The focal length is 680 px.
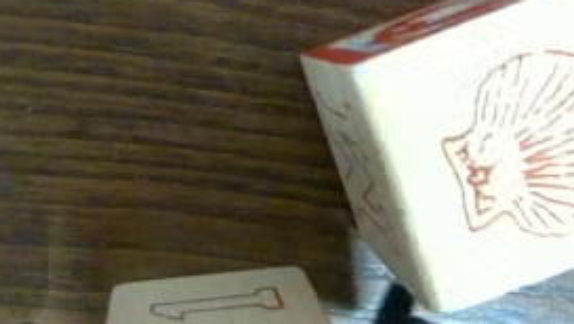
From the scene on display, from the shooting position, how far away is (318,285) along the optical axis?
0.113m

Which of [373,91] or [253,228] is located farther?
[253,228]

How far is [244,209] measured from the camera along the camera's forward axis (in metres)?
0.109

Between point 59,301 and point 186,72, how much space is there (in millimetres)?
42

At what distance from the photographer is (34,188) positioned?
10.3cm

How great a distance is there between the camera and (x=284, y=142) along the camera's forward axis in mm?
108

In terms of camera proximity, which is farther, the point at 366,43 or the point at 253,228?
the point at 253,228

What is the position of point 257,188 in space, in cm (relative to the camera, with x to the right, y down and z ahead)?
(-0.5, 0.4, 10.9)

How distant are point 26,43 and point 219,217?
0.041 meters

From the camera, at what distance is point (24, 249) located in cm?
10.5

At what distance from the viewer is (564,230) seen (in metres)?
0.083

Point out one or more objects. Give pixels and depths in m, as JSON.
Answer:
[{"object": "shell-picture block", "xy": [499, 148], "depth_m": 0.080}]

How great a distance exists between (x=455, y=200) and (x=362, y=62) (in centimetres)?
1.9

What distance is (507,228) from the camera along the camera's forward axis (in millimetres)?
82

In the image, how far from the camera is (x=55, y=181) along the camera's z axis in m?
0.103

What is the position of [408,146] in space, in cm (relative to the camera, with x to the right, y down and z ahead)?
(1.3, -0.2, 7.8)

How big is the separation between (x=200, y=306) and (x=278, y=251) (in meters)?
0.019
